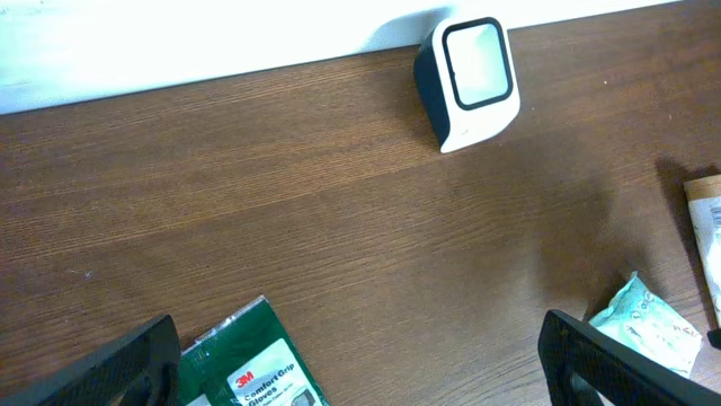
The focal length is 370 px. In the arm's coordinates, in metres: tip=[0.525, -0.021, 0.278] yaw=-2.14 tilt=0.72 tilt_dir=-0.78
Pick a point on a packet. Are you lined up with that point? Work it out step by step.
Packet: at (241, 368)
Spot straight below the gripper: (308, 302)
Error right in the image: about -0.059 m
Error up in the image: about -0.059 m
Image right, in the arm's axes = (cos(yaw), sin(yaw)) = (cos(-2.14), sin(-2.14)) = (-0.539, -0.842)
Image up, in the arm's axes = (-sin(yaw), cos(yaw)) = (0.842, -0.539)
Move = error right * image right + error up * image up = -0.059 * (-0.539, -0.842) + (-0.059) * (0.842, -0.539) = (-0.018, 0.081) m
Goal = tip + move = (0.525, -0.021) + (-0.018, 0.081) = (0.507, 0.060) m
Length of the move = sqrt((-0.018)^2 + 0.081^2) = 0.083 m
Lined up (within 0.02 m)? 0.083 >= 0.02, so no
